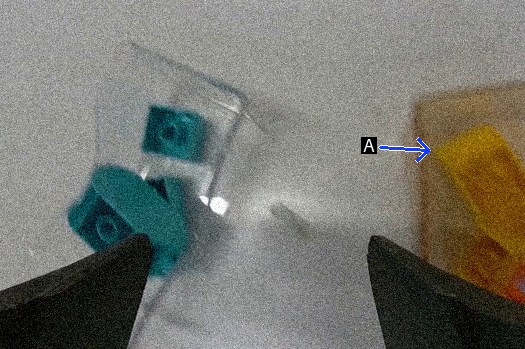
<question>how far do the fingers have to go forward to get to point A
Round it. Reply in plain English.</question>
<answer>9cm forward.</answer>
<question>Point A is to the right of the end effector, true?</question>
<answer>yes</answer>
